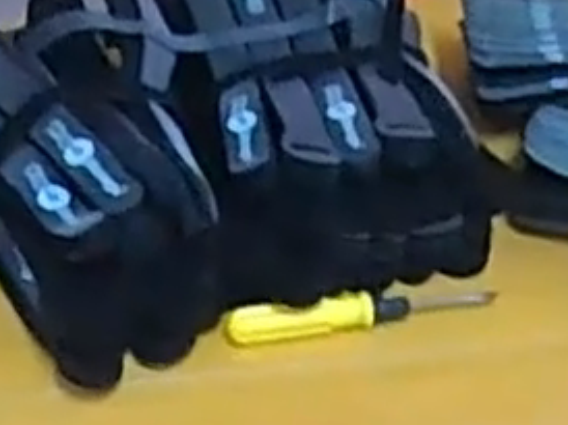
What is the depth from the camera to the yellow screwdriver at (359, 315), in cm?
63.8
